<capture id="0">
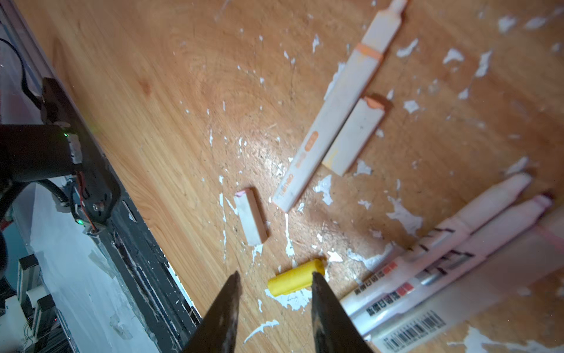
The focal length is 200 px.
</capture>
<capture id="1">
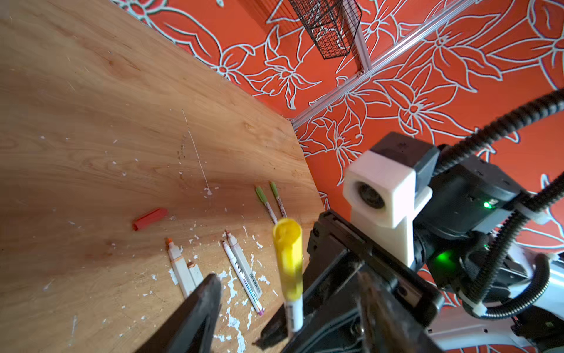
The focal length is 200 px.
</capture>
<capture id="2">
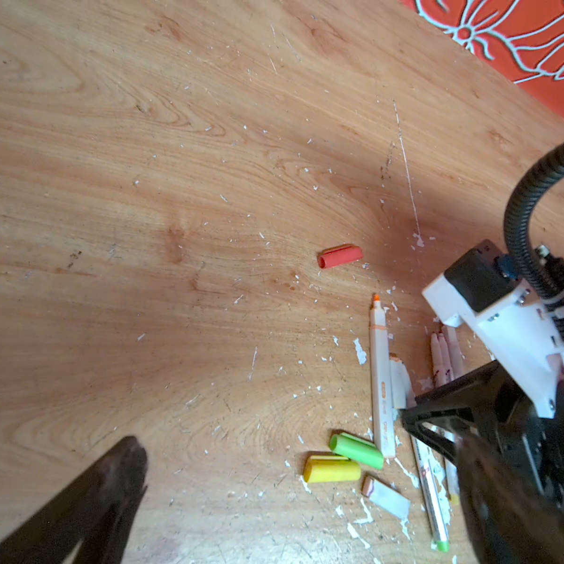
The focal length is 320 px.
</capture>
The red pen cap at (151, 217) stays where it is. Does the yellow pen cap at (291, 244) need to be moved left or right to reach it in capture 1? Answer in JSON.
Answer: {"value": "left"}
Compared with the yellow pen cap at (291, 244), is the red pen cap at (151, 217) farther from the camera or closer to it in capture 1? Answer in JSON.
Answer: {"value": "farther"}
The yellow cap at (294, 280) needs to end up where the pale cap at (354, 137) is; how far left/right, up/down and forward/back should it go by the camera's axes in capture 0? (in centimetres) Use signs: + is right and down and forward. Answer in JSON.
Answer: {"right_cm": 2.7, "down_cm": -8.5, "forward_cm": -3.3}
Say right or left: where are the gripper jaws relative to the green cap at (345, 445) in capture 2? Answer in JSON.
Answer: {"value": "left"}
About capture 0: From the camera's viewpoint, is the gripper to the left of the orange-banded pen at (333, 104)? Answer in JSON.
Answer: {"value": true}
